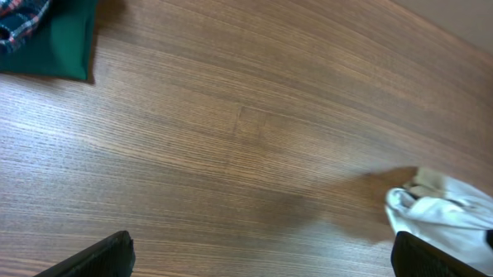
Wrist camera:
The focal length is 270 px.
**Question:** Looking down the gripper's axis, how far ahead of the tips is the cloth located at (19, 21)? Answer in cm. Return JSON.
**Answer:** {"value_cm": 19}

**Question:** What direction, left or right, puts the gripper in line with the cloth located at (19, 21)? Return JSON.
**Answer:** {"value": "left"}

